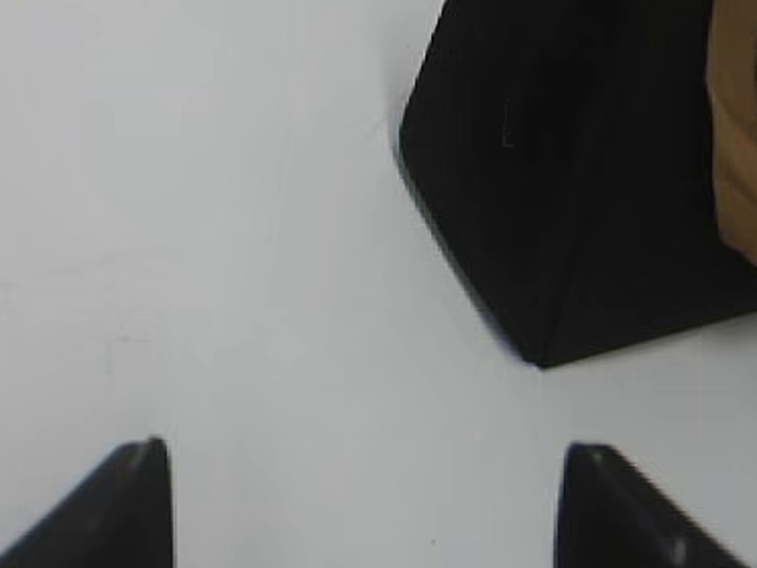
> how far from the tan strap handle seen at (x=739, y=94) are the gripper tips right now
27.5 cm
